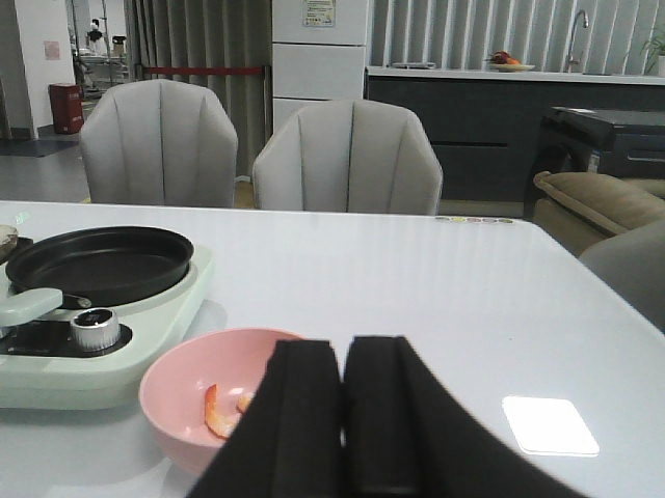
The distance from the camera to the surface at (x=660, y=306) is 65.9 cm.
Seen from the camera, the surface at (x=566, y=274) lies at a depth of 69.0 cm.
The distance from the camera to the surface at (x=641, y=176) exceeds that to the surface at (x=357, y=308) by 108.4 cm.
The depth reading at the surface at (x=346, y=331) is 53.0 cm.
